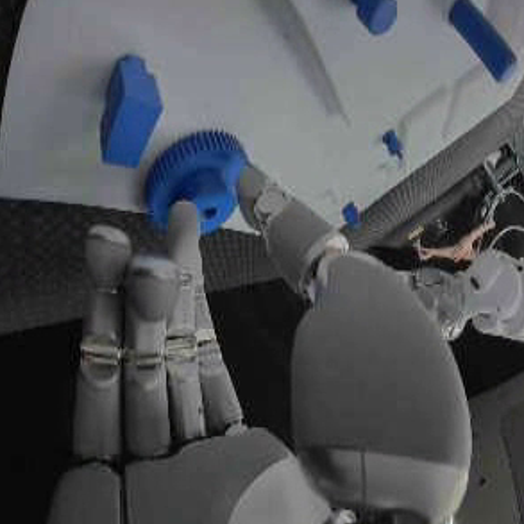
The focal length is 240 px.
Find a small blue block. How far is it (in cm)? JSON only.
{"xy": [131, 111], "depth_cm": 5.4}
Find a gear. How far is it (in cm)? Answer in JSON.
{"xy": [197, 181], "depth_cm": 11.1}
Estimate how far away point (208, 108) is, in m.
0.095
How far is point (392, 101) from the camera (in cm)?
13.5
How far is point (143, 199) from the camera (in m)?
0.125
